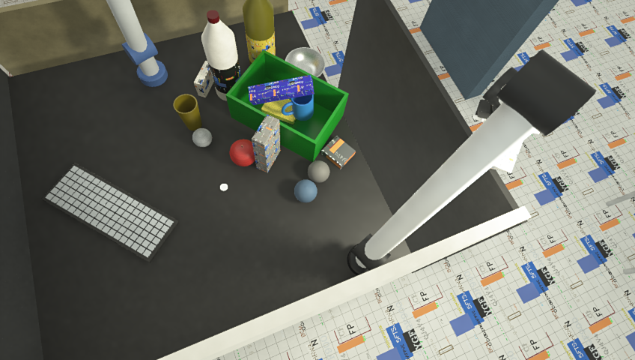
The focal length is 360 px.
### Is the distance from the camera to the ball seen at (x=202, y=137) greater than the distance to the point at (x=368, y=142)? Reply YES or NO.
NO

### Where along the depth axis is the mug seen at (x=299, y=109), counting from the camera, in inches? Just the number.
42.6

### Depth estimate for the point at (x=332, y=76), please. Report lengths in inches. Just the number.
89.2

### Need depth of the point at (x=140, y=67) from the camera. Report lengths in inches. Just the number.
44.6

### What is the distance between the cup seen at (x=186, y=106) and the ball seen at (x=202, y=137), measured point to point, in inches? Just the number.
4.4

